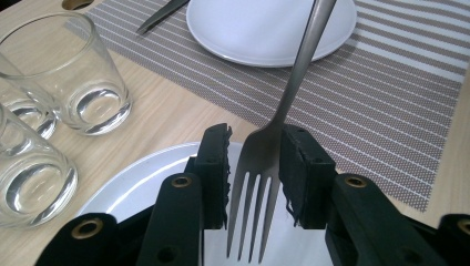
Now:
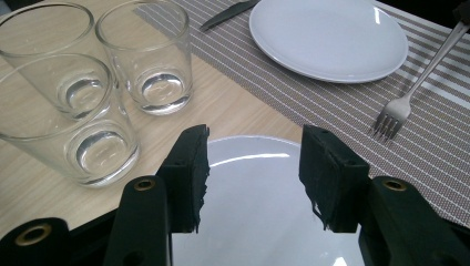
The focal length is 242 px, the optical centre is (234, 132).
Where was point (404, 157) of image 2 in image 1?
[360, 136]
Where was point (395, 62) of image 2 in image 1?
[344, 32]
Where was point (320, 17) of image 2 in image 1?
out of view
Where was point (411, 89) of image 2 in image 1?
[364, 58]
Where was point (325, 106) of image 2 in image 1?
[274, 94]
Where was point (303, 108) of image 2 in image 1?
[250, 100]
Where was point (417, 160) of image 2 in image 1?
[374, 136]
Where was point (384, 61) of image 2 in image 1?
[333, 34]
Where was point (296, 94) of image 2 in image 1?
[243, 86]
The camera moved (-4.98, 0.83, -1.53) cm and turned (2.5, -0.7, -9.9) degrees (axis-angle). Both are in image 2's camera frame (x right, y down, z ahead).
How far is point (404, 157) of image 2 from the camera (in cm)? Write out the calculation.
Same point in image 1: (360, 136)
Lens distortion: small
Without the rotation = (360, 136) rotated by (-2.5, 0.7, 9.9) degrees = (361, 169)
Disparity in x = 361 - 404 = -43 px
Pixels from centre = 361 - 234 = 127 px
Depth = (focal length × move right - pixels from centre × move ahead) / disparity = (242 × (-4.98) - 127 × (-1.53)) / (-43) = (-1205.16 - (-194.31)) / (-43) = -1010.85 / (-43) = 23.5 cm
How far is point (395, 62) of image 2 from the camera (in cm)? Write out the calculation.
Same point in image 1: (344, 32)
Lens distortion: small
Without the rotation = (344, 32) rotated by (-2.5, 0.7, 9.9) degrees = (360, 64)
Disparity in x = 360 - 395 = -35 px
Pixels from centre = 360 - 234 = 126 px
Depth = (focal length × move right - pixels from centre × move ahead) / disparity = (242 × (-4.98) - 126 × (-1.53)) / (-35) = (-1205.16 - (-192.78)) / (-35) = -1012.38 / (-35) = 28.9 cm
